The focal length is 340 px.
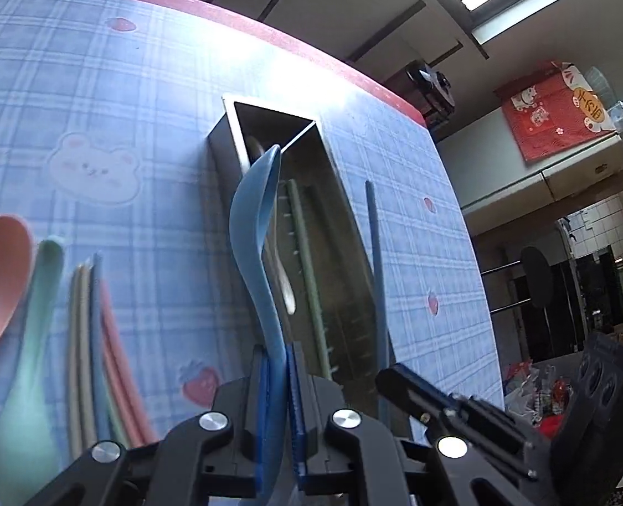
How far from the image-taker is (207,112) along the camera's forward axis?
26.0cm

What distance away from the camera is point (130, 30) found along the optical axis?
23.3 centimetres

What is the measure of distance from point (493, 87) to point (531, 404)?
87.60 inches

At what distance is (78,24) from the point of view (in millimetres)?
197

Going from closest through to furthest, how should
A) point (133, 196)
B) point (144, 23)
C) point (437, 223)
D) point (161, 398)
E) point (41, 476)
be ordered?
point (41, 476)
point (161, 398)
point (133, 196)
point (144, 23)
point (437, 223)

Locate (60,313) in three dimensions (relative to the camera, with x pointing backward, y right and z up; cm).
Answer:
(-14.2, -13.1, -3.1)

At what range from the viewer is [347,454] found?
6.8 centimetres

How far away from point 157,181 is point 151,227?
3.5 centimetres

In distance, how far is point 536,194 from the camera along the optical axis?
61.85 inches

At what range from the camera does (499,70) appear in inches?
57.26

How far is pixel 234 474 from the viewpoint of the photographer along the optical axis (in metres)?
0.059

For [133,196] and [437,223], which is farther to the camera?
[437,223]

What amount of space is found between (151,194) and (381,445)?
19.9 cm

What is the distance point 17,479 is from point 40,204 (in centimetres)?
15.0

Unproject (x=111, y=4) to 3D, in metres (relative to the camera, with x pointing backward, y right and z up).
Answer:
(-0.227, -0.186, 0.252)

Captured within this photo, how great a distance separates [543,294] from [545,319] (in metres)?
2.415

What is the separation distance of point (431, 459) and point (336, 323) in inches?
8.21

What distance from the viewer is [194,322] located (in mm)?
195

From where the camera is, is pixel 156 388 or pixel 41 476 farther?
pixel 156 388

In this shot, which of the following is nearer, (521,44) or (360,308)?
(360,308)

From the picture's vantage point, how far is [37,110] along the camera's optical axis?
160 millimetres

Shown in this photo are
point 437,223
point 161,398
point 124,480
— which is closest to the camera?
point 124,480

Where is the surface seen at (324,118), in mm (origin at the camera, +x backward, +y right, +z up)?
(-374, 17, 155)
